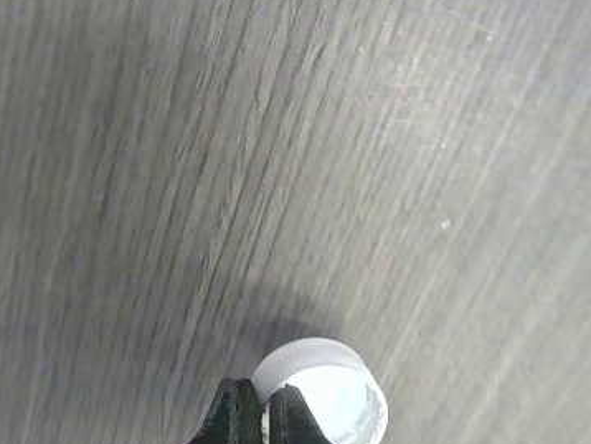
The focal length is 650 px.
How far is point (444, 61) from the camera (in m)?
0.136
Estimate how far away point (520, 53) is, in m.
0.136
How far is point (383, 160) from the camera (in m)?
0.146
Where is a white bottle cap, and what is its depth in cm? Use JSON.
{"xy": [324, 392], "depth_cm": 14.5}
